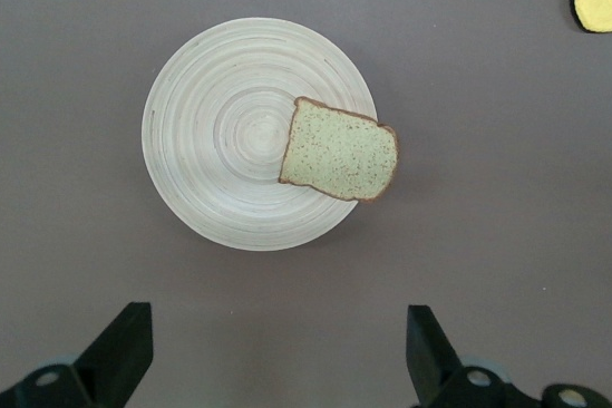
Question: Horizontal alignment with the bread at (341, 153) requires moving which way, left or right?
Answer: right

Question: Horizontal alignment with the plate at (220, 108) requires moving which way, left or right?
Answer: left

Question: Along the approach direction, how far is the bread at (341, 153) past the fingertips? A rough figure will do.
Answer: 15 in

Question: Which way, up or down in the wrist camera picture, should the jaws move so they point straight at the plate?
Answer: up

Question: In this picture, how far from the camera is the plate? A rough figure will do.
Answer: 22 in

